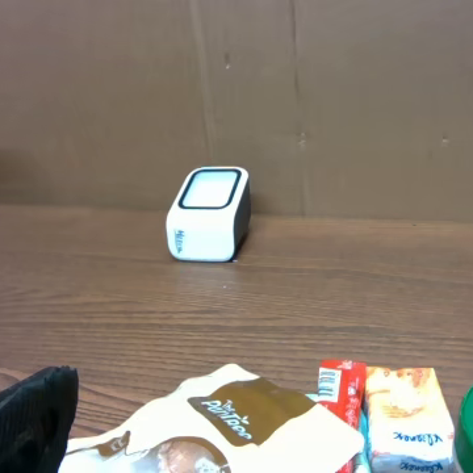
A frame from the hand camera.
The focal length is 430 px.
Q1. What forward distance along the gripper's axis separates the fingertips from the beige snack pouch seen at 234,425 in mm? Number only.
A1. 124

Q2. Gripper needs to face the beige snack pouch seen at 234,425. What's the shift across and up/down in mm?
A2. left 31, down 151

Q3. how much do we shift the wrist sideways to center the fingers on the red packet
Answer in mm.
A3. right 42

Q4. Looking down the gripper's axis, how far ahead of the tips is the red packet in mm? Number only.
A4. 161

